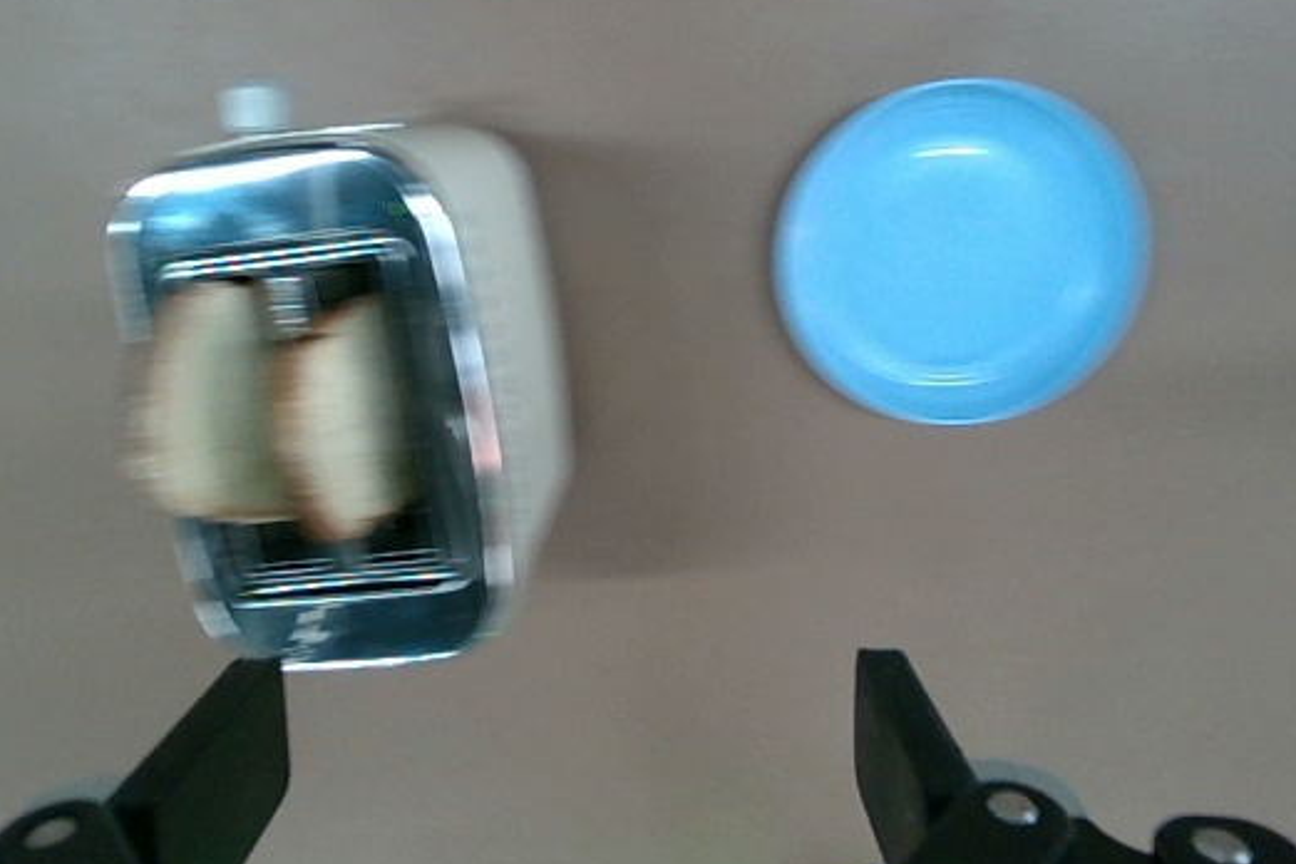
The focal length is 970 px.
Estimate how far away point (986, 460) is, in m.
0.590
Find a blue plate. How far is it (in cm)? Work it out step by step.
Pixel: (964, 254)
Edge pixels: (960, 80), (960, 423)
Apparent size = 423 − 80 = 343 px
Real size ≈ 19.8 cm
Depth = focal length × real size / apparent size = 970 × 19.8 / 343 = 56.0 cm
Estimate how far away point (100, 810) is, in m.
0.107
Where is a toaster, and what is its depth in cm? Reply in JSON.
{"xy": [505, 351], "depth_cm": 46.3}
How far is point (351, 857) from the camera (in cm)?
69.6
